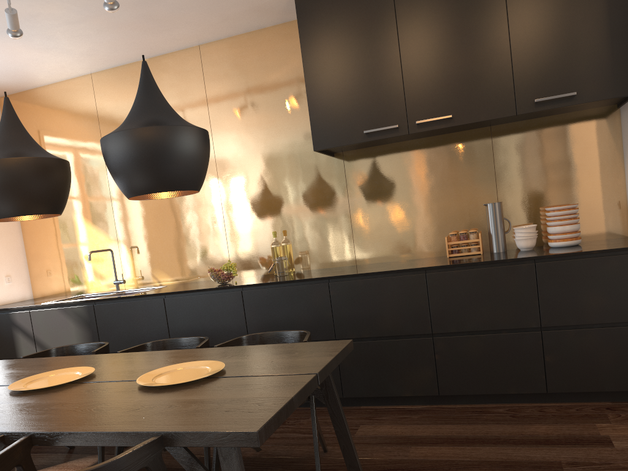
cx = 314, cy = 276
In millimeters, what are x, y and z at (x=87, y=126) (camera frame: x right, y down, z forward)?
(-2000, -1326, 4787)

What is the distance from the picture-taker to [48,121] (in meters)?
4.91

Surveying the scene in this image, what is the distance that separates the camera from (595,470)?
7.81 feet

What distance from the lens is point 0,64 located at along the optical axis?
423 centimetres

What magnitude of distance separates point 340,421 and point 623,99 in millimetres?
2652

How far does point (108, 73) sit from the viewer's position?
466 cm

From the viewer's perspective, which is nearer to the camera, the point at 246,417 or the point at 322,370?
the point at 246,417

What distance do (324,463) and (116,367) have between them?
3.76ft

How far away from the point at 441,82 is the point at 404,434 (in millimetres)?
2148

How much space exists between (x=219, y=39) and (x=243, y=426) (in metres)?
3.65

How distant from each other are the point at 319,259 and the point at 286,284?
0.69 m

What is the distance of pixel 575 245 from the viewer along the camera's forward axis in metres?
3.47

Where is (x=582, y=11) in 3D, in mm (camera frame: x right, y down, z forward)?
(1541, -1518, 3108)

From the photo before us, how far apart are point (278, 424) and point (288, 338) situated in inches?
53.8

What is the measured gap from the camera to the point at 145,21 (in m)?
3.79

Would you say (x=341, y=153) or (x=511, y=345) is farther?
(x=341, y=153)

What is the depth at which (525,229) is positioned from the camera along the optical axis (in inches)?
140

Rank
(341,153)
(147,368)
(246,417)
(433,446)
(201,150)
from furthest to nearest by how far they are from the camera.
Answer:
(341,153) > (433,446) > (147,368) > (201,150) > (246,417)

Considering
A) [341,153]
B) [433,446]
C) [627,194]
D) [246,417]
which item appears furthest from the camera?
[341,153]

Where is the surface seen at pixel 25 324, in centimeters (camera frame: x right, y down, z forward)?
(-232, 39, 437)

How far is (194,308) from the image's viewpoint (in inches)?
152

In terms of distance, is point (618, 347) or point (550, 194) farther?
point (550, 194)

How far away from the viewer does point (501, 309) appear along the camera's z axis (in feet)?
10.6
